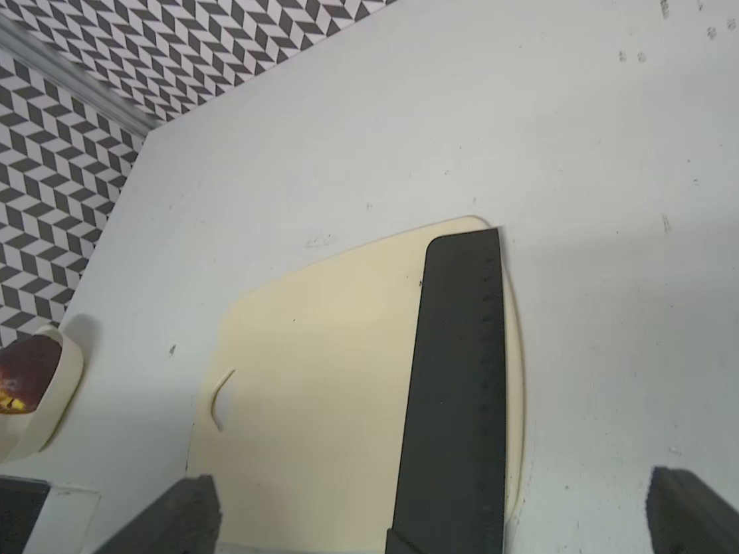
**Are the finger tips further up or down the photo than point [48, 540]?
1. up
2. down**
1

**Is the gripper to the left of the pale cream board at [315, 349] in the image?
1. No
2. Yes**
1

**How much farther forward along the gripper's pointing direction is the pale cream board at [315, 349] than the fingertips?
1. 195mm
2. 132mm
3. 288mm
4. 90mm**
1

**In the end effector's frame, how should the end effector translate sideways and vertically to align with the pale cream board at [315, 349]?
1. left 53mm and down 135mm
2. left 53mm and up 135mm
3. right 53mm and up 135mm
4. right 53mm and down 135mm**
1

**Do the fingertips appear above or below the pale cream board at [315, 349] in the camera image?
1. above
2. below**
2

